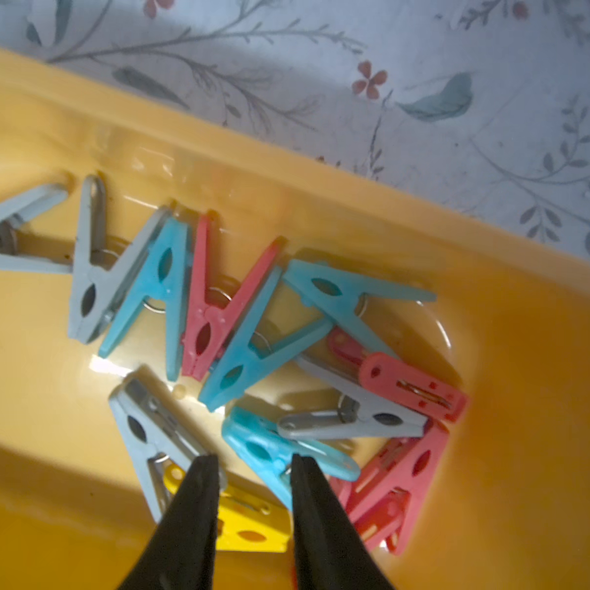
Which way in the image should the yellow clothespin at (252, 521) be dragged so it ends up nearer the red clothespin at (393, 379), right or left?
right

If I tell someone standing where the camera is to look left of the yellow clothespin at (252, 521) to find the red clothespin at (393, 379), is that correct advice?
no

